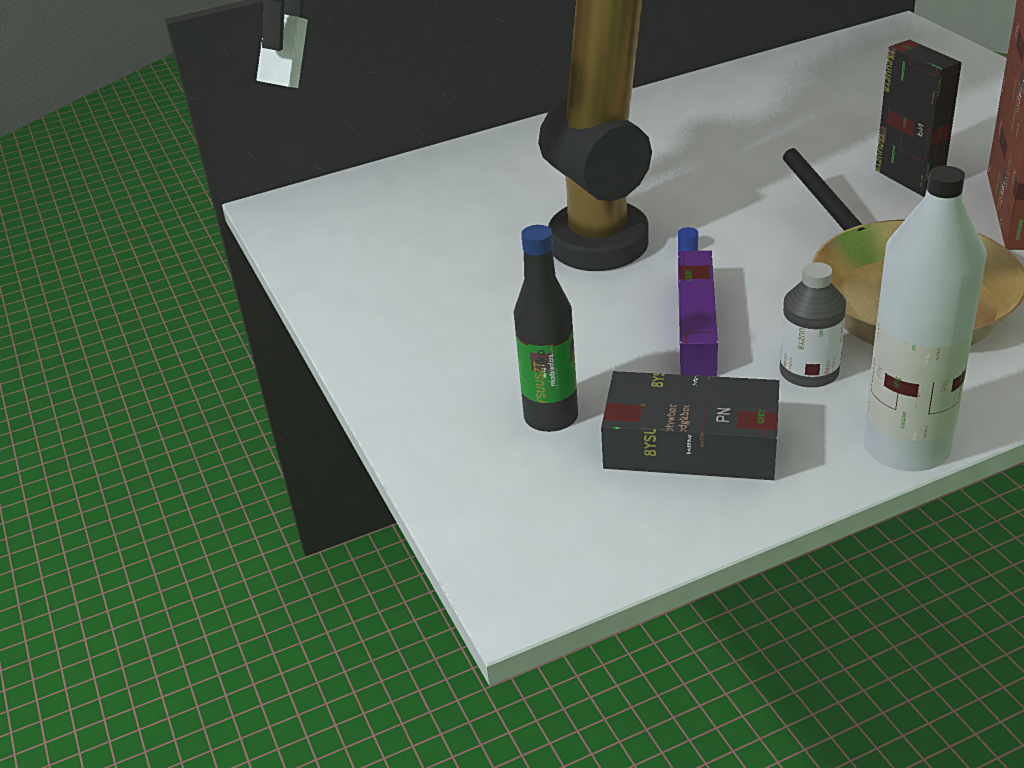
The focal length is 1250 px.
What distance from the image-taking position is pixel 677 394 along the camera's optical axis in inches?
50.80

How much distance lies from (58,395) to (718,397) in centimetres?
183.7

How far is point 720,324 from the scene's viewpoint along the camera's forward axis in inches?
58.17

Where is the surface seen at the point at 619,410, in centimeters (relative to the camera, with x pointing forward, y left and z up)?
(127.8, -11.0, -2.7)

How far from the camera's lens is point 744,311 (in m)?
1.494

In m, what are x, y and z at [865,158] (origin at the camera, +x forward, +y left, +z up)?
(1.760, -0.496, 0.316)

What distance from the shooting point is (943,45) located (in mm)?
2030

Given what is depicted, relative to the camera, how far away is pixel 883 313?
1.180m

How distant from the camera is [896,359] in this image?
118.6 cm

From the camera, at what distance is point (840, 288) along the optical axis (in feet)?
4.950

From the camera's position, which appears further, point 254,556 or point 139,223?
point 139,223

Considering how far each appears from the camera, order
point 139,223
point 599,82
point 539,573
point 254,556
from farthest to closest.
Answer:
point 139,223, point 254,556, point 599,82, point 539,573

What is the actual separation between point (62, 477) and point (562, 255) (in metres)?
1.338

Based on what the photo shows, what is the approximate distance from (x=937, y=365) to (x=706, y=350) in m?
0.277

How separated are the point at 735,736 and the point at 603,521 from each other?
30.98 inches

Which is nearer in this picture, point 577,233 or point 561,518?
point 561,518

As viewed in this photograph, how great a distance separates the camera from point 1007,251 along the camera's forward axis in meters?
1.469

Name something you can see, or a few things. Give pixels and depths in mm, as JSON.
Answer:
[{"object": "box", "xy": [286, 58], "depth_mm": 1266}]
